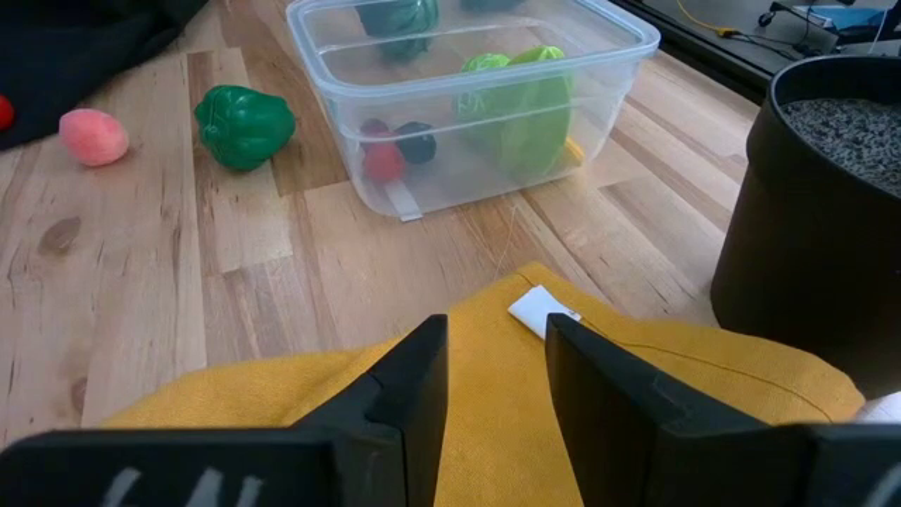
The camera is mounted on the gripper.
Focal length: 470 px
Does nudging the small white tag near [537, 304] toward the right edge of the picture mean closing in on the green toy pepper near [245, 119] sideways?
No.

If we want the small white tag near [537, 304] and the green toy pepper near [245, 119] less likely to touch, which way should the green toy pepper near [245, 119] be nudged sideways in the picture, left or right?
Left.

